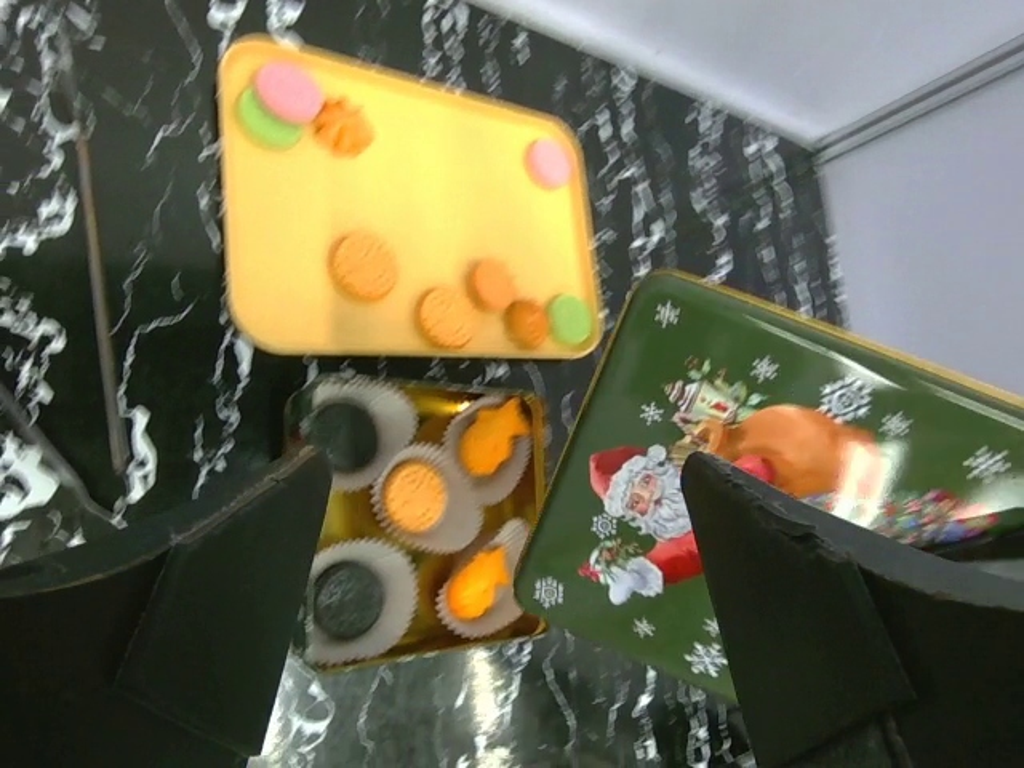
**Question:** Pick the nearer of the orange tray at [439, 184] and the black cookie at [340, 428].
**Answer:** The black cookie.

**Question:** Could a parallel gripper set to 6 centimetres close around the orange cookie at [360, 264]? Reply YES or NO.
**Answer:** YES.

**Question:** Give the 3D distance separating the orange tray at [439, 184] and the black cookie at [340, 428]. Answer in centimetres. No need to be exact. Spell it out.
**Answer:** Twenty-two centimetres.

